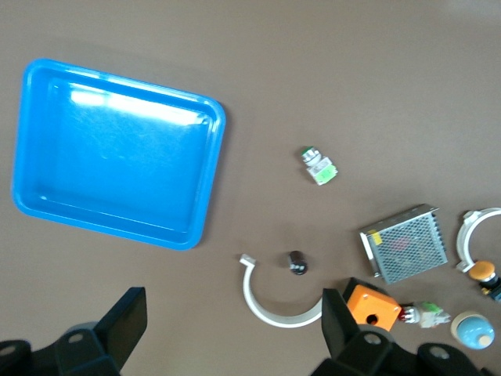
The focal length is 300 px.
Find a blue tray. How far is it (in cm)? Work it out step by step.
Pixel: (117, 153)
Edge pixels: (18, 132), (213, 178)
Size in pixels = √((213 − 18)² + (178 − 132)²) = 200 px
Real size ≈ 33.3 cm
Depth = focal length × real size ÷ size in pixels = 300 × 33.3 ÷ 200 = 50.0 cm
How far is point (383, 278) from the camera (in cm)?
52.6
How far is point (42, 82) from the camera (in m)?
0.50
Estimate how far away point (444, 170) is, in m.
0.53
